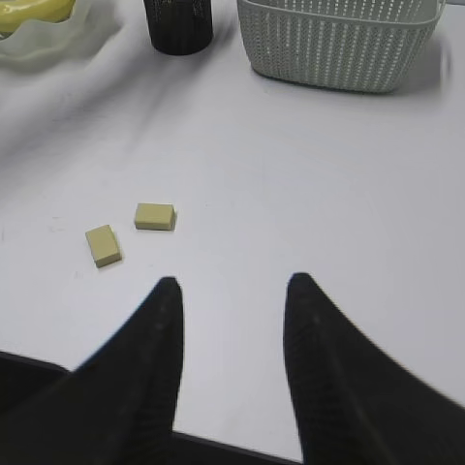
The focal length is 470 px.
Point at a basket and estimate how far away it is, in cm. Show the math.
Location: (359, 46)
Opposite edges: (245, 46), (422, 46)
Span in pixels = 422 − 245 = 177 px
True span ≈ 17.4 cm
Distance = focal length × true span / span in pixels = 470 × 17.4 / 177 = 46.2 cm
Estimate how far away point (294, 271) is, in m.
0.375
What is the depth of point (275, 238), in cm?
39.4
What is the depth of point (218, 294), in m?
0.365
